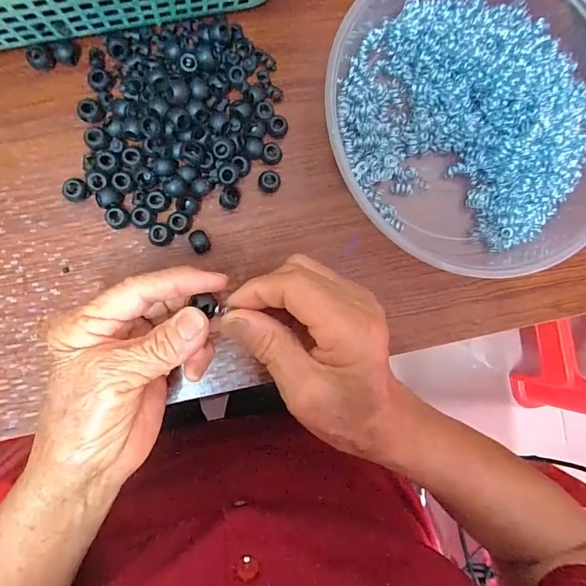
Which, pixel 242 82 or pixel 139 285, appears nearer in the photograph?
pixel 139 285

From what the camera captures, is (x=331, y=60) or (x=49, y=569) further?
(x=331, y=60)

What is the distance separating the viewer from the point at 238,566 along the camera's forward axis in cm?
24.1

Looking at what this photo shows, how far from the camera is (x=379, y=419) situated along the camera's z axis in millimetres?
200

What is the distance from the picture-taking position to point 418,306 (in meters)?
0.30

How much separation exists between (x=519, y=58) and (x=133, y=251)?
301 mm

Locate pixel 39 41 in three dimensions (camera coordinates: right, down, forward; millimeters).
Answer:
(-166, -166, 247)

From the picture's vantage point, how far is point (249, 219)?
29.1cm

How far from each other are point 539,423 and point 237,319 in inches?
37.82

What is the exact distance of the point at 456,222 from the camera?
31.3 cm

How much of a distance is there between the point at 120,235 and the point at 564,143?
31.7cm

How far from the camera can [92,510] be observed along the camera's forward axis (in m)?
0.21

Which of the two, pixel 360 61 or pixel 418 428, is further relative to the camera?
pixel 360 61

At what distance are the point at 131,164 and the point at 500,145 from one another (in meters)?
0.26

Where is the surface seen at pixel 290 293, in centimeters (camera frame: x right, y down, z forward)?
(-0.1, -0.1, 19.0)

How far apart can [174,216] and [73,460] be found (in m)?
0.15

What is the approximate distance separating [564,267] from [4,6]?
1.367ft

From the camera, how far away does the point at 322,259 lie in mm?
294

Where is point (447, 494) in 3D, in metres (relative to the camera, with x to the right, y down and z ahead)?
(0.090, 0.116, 0.241)

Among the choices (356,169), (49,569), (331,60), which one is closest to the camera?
(49,569)

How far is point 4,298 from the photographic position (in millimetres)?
262

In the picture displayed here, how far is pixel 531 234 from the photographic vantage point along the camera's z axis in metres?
0.30

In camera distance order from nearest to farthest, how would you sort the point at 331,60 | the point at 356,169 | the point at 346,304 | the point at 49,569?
the point at 346,304 → the point at 49,569 → the point at 331,60 → the point at 356,169
